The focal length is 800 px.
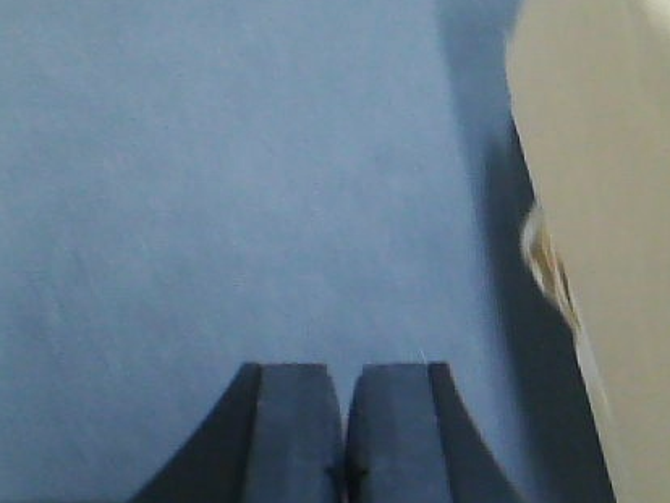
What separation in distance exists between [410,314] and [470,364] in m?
0.039

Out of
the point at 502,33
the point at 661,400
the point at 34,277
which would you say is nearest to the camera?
the point at 661,400

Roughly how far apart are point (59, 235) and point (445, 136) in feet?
0.750

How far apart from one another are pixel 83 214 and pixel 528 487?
0.887 feet

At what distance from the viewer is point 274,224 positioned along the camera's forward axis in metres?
0.446

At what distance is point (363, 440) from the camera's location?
93mm

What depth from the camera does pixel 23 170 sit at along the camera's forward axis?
0.463m

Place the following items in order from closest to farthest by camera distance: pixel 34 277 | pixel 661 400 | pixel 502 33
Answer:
pixel 661 400 → pixel 34 277 → pixel 502 33

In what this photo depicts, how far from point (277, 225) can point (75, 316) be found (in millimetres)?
115

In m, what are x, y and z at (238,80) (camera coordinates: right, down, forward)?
(-0.061, -0.108, 0.499)

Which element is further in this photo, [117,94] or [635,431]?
[117,94]

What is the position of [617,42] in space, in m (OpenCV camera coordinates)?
(0.103, -0.076, 0.289)

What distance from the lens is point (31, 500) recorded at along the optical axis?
37.2 cm

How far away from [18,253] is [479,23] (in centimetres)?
32.1

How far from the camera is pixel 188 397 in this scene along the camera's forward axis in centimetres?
39.7

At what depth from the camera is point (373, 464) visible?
0.089 metres

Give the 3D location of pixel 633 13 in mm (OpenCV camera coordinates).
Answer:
(104, -83, 276)

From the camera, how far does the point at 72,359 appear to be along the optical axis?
405mm

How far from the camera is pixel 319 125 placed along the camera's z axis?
0.481m

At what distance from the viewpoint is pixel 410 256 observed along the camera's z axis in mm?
437

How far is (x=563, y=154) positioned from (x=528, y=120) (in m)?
0.052

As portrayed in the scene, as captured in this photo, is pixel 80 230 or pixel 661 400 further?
pixel 80 230
